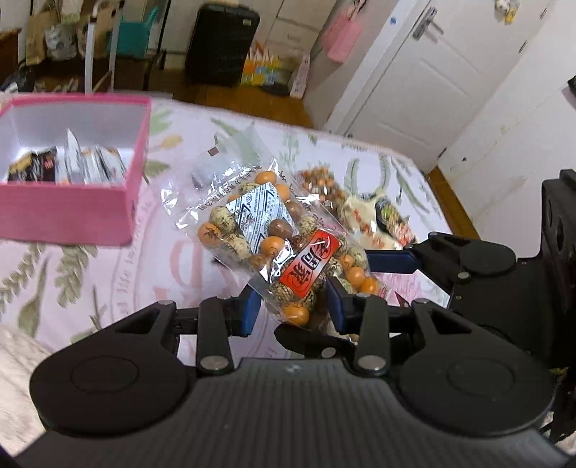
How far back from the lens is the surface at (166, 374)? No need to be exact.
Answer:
about 2 inches
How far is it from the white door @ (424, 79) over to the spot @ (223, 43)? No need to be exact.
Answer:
about 47 inches
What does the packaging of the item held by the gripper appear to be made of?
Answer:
Partly clear plastic film.
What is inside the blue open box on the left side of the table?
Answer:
The box is pink; it holds some packets.
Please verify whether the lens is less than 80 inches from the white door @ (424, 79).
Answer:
yes
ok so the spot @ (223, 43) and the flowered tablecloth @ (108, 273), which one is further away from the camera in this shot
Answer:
the spot @ (223, 43)
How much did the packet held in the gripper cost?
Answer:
The price of the packet cannot be determined from the photo.
